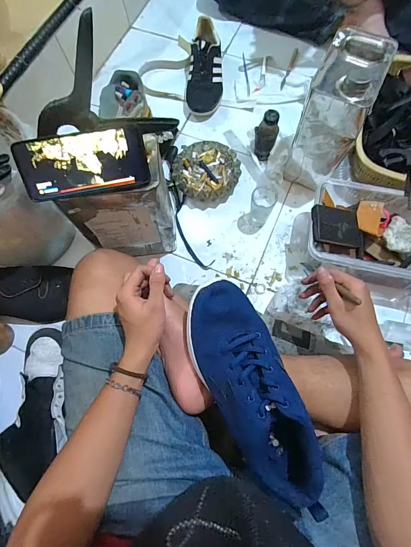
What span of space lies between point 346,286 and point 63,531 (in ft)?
1.460

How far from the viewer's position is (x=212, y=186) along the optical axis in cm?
68.0

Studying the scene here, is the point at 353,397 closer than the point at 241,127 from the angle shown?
Yes

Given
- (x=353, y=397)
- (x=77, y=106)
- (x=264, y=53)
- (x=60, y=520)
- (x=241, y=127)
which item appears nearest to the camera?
(x=60, y=520)

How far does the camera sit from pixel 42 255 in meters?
0.601

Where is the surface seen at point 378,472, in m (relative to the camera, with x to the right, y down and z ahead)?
(0.204, 0.236, 0.366)

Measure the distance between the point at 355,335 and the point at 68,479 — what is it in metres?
0.397

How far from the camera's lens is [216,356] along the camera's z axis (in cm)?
40.6

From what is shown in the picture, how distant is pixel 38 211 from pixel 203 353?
0.379 metres

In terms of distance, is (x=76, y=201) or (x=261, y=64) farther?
(x=261, y=64)

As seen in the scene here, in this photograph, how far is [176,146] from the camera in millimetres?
732

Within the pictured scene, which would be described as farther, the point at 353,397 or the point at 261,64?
the point at 261,64

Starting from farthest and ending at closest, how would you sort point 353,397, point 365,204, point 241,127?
1. point 241,127
2. point 365,204
3. point 353,397

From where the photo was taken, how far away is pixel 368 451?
383 millimetres

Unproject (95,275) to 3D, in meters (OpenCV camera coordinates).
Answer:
(-0.175, 0.004, 0.494)

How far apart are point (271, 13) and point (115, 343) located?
3.105 feet

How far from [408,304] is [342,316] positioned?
25.8 centimetres

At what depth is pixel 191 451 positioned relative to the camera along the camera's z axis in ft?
1.385

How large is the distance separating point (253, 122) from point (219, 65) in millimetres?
175

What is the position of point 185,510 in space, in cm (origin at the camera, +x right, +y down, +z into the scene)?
(-2.4, 27.5, 35.8)

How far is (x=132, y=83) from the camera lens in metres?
0.674

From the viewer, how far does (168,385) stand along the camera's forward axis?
455 mm

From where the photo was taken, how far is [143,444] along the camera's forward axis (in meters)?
0.407
